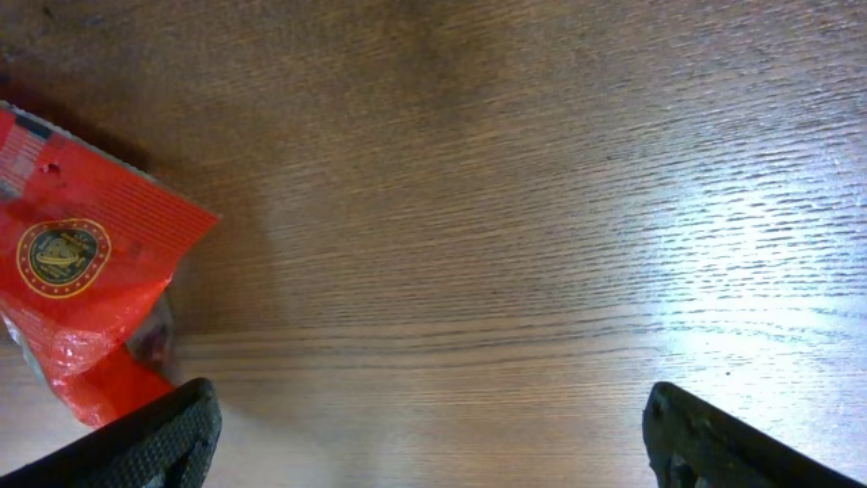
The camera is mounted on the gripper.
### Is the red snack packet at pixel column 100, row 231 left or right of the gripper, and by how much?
11.6 cm left

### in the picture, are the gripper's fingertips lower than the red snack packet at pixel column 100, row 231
yes

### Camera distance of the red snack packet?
approx. 15.3 cm

